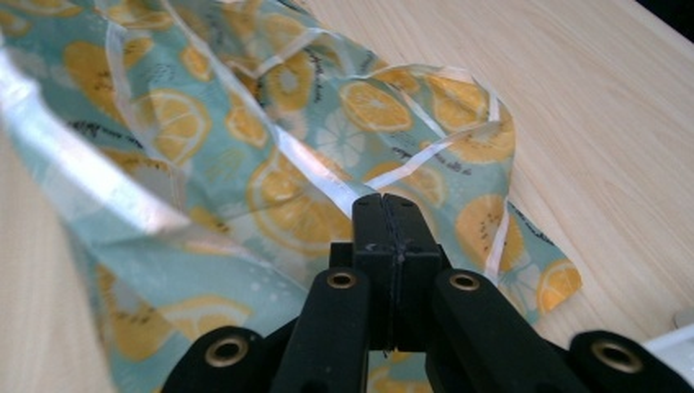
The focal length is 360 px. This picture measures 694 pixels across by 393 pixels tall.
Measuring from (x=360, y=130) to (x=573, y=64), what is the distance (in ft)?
0.700

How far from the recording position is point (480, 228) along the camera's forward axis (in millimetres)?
189

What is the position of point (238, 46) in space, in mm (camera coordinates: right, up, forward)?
(-83, 114, 270)

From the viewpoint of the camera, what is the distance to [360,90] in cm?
23.9

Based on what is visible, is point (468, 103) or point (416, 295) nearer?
point (416, 295)

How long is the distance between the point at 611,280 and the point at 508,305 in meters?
0.195

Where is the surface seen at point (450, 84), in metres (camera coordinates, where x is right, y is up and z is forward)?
(0.074, 0.080, 0.253)

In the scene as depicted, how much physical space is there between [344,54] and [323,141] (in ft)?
0.203

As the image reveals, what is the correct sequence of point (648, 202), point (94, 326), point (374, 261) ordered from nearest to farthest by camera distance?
point (374, 261)
point (94, 326)
point (648, 202)

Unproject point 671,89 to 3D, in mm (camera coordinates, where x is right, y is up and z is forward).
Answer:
(265, 87, 289)

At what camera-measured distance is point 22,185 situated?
23.7cm

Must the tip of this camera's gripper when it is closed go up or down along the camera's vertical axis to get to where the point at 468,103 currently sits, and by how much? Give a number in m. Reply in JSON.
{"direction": "up", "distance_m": 0.070}

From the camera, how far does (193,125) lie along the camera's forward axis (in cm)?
20.0

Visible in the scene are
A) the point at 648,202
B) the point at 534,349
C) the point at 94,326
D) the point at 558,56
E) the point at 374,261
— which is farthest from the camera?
the point at 558,56

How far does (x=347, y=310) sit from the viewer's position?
61 mm

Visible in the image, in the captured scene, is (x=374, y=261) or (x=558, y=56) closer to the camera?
(x=374, y=261)

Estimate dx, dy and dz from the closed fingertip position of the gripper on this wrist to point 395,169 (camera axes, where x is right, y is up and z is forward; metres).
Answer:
(0.020, 0.022, 0.097)

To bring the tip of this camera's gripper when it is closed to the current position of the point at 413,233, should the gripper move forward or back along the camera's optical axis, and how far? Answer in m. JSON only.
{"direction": "back", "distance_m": 0.030}

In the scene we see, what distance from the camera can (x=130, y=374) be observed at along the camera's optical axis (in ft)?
0.570

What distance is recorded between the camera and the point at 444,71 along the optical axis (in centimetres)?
26.0

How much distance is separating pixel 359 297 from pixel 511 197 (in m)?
0.202

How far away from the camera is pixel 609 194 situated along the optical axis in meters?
0.237

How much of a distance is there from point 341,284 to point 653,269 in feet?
0.763

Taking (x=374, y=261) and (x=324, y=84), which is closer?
(x=374, y=261)

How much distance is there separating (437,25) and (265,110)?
187 mm

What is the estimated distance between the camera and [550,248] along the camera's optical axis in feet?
0.680

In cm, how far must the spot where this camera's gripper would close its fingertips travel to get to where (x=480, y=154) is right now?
11.8
